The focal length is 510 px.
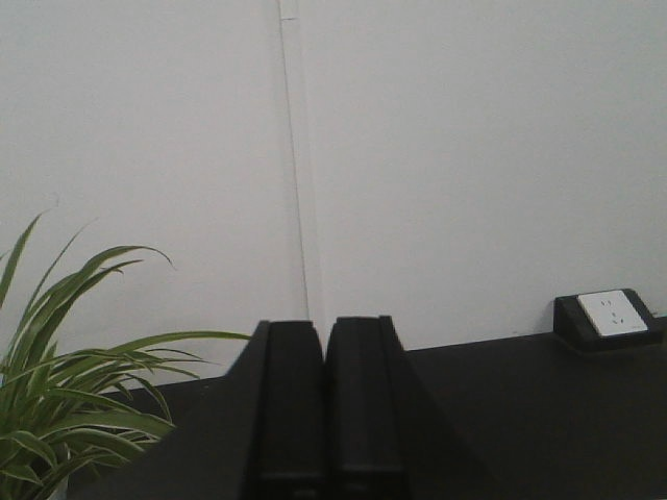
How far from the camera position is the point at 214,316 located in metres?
0.86

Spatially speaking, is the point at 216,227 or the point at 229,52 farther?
the point at 216,227

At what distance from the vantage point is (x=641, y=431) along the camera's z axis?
676 millimetres

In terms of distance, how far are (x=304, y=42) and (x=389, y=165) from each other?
23.3 cm

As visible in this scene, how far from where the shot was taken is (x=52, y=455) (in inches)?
16.97

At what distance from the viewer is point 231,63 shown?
77.1 cm

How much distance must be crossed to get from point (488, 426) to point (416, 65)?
21.41 inches

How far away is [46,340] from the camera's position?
0.53 meters

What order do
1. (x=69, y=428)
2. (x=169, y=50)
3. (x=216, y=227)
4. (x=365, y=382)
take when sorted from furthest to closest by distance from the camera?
(x=216, y=227) → (x=169, y=50) → (x=69, y=428) → (x=365, y=382)

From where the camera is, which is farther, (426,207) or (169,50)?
(426,207)

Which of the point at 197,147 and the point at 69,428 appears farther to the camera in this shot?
the point at 197,147

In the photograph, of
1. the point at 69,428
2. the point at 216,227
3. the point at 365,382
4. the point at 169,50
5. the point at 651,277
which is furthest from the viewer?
the point at 651,277

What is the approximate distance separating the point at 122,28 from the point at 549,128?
0.69 metres

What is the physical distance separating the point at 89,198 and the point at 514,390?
711 mm

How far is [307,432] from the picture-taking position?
83mm

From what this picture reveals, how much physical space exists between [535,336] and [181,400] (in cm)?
62.8

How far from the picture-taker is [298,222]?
2.766ft

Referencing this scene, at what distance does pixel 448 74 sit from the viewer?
822 mm

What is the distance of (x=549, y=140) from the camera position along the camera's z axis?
87.1 cm

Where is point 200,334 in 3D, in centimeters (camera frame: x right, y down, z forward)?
(-11.5, 10.0, 48.3)

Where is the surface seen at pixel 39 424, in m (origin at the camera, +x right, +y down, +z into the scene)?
(-0.247, 0.171, 0.450)

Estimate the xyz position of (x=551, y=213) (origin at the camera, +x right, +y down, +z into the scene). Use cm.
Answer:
(39.8, -2.7, 90.3)

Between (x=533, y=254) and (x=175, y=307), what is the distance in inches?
24.61
